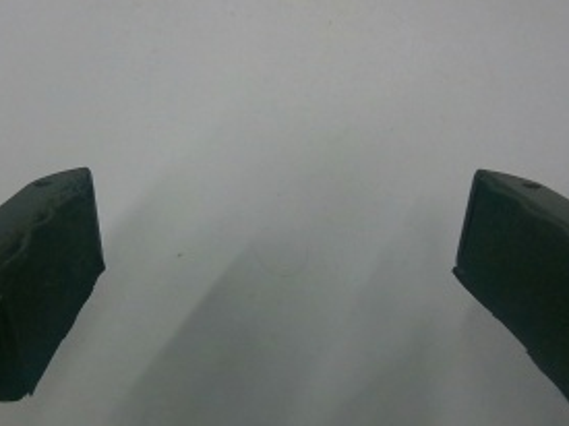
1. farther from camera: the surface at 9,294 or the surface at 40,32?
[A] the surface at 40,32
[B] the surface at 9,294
[A] the surface at 40,32
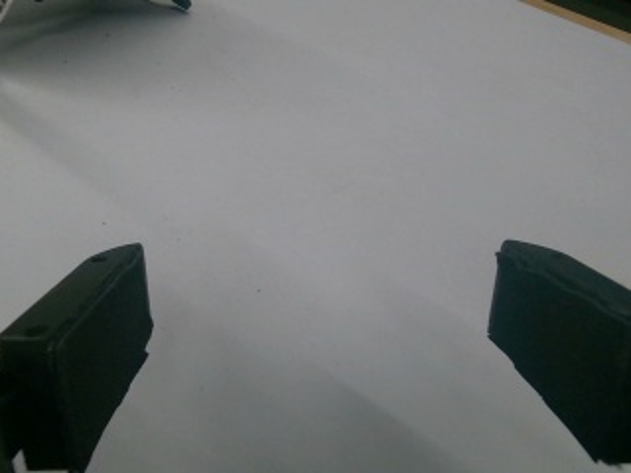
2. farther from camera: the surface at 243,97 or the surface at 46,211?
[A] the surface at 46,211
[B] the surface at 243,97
[B] the surface at 243,97
